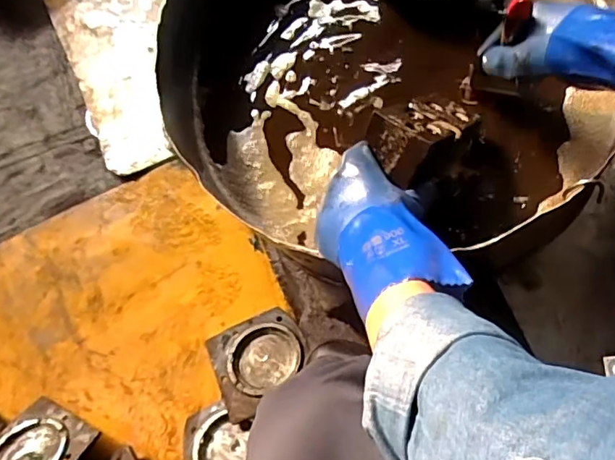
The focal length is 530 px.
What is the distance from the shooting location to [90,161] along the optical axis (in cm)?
113.4

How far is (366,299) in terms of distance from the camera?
434 mm

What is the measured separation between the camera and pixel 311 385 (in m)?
0.422

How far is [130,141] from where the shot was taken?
111.3 centimetres

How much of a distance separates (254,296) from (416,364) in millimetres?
694

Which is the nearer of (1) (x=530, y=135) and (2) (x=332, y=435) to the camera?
(2) (x=332, y=435)

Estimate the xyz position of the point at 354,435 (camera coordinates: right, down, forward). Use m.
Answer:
(0.038, 0.151, 0.398)

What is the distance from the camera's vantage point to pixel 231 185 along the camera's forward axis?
0.693m

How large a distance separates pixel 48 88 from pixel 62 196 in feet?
0.837

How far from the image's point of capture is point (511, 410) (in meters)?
0.224

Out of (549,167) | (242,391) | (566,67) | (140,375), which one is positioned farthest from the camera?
(140,375)

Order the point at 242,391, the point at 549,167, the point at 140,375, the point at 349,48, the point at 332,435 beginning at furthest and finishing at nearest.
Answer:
the point at 140,375
the point at 242,391
the point at 349,48
the point at 549,167
the point at 332,435

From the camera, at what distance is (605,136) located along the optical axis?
597 millimetres

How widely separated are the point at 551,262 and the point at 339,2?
0.525m

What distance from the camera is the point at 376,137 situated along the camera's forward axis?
0.546 metres

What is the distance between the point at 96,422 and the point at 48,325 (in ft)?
0.650

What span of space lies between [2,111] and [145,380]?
65.4cm

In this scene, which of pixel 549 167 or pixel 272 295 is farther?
pixel 272 295

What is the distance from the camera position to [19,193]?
116.2cm

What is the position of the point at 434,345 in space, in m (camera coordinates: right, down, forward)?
(0.075, 0.067, 0.300)

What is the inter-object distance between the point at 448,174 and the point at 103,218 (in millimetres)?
717

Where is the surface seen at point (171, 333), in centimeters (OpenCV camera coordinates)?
(-22.3, 17.8, 100.3)

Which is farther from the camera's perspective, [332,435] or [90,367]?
[90,367]
